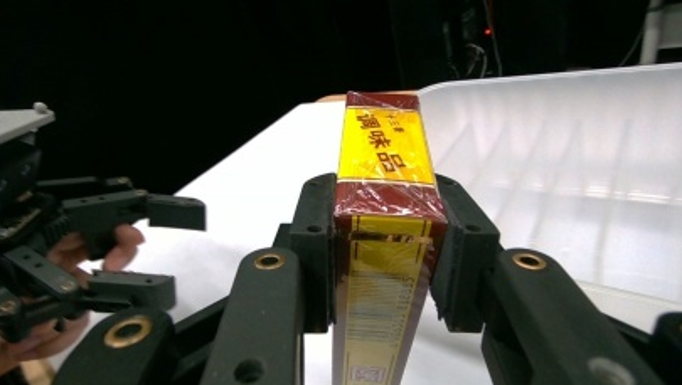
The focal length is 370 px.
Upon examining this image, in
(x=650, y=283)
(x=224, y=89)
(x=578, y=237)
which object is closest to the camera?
(x=650, y=283)

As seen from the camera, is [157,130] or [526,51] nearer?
[157,130]

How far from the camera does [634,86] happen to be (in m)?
0.213

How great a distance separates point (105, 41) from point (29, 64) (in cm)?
19.3

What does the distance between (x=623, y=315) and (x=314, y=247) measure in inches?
6.04

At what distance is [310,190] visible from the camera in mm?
96

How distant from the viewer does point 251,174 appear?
49.6 cm

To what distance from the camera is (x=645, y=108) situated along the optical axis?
0.214 metres

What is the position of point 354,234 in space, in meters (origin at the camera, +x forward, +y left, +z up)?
(0.081, -0.003, -0.009)

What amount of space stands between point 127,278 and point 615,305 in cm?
22.8

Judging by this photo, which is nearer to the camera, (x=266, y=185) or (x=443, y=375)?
(x=443, y=375)

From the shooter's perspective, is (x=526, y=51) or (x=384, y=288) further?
(x=526, y=51)

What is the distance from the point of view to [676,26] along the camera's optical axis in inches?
49.68

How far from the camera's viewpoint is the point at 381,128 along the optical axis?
111mm

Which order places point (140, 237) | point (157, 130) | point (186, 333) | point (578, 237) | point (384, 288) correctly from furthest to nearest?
point (157, 130) → point (140, 237) → point (578, 237) → point (384, 288) → point (186, 333)

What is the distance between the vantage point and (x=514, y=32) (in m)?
1.678

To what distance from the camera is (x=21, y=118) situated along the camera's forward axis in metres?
0.209

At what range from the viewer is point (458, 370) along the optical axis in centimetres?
19.8

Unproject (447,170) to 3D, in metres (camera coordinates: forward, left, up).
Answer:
(0.255, -0.074, 0.015)

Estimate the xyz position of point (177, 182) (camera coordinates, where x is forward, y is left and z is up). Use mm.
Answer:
(1248, 554, 35)

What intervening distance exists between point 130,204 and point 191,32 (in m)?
1.147

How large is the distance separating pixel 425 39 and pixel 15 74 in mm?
1300

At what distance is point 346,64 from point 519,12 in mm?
819
